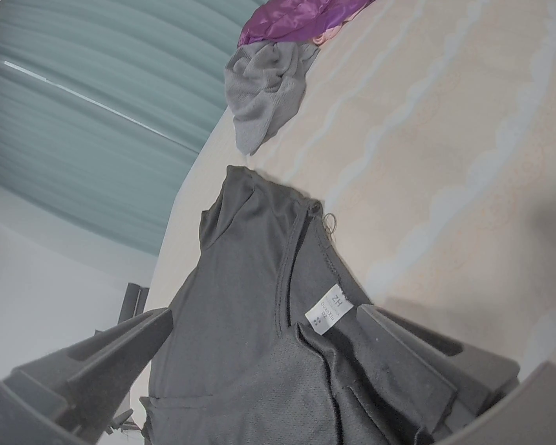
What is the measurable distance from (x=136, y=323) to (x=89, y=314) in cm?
264.6

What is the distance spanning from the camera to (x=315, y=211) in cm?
16.8

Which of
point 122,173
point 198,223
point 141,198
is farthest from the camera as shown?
point 141,198

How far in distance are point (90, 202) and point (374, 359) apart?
256.0 cm

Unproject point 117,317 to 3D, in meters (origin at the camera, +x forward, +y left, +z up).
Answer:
(1.752, 1.776, -1.111)

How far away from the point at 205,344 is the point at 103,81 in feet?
5.942

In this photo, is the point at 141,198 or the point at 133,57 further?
the point at 141,198

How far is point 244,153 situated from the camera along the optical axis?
35.3 cm

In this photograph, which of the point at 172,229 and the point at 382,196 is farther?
the point at 172,229

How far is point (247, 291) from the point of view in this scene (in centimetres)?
20.6

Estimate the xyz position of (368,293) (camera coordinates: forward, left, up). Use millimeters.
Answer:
(114, -55, -42)

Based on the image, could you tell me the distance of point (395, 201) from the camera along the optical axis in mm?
118

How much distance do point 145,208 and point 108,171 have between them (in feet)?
1.758

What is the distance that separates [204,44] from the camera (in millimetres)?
993

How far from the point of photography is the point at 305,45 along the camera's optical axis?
0.293 meters

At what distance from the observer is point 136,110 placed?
118.3 centimetres

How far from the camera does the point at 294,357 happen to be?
0.414 ft

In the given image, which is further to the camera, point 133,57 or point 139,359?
point 133,57

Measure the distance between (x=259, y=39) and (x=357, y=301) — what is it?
1.337ft

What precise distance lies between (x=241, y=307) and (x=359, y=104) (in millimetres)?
235

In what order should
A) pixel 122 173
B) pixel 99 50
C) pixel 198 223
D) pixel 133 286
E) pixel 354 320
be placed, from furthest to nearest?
pixel 133 286, pixel 122 173, pixel 99 50, pixel 198 223, pixel 354 320

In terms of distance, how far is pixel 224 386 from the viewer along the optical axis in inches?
6.64

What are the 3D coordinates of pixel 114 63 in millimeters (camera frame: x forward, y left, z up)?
(891, 1128, 1110)
